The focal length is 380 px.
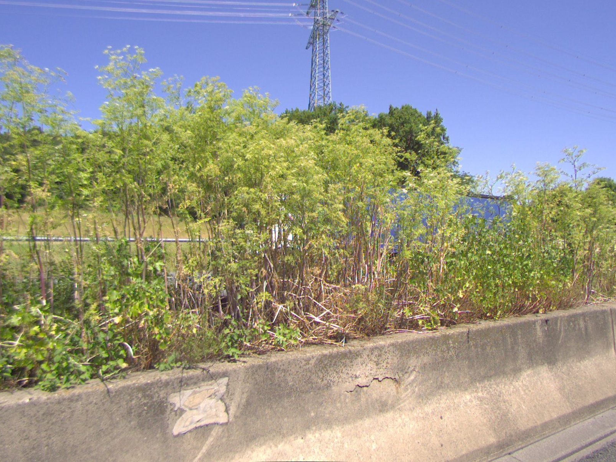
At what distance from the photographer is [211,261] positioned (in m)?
2.21

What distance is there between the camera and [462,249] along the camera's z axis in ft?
10.8

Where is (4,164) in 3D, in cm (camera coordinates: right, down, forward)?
(-141, -29, 174)

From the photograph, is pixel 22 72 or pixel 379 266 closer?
pixel 22 72

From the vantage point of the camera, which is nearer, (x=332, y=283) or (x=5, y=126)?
(x=5, y=126)

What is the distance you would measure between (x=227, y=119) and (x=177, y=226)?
41.3 inches

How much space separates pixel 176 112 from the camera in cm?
262

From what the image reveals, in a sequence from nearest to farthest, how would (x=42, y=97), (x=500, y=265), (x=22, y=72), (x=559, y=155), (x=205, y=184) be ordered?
(x=22, y=72) < (x=42, y=97) < (x=205, y=184) < (x=500, y=265) < (x=559, y=155)

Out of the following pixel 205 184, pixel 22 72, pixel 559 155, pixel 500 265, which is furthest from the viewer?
pixel 559 155

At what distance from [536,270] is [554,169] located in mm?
1579

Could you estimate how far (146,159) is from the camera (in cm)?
215

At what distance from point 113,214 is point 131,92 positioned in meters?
0.63

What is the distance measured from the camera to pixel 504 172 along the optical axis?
5547 millimetres

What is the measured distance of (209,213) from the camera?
2558mm

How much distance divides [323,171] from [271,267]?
995mm

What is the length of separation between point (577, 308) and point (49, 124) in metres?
4.60

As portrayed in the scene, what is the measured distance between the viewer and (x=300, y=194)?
251cm

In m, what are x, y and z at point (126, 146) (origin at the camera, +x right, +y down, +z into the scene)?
(-0.96, -0.43, 2.00)

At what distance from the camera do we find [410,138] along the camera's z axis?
11.3 ft

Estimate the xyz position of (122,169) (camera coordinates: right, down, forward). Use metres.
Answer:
(-1.09, -0.35, 2.22)

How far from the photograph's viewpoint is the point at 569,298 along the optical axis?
3915 mm

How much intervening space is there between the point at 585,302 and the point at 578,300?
2.5 inches

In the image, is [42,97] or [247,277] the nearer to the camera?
[42,97]
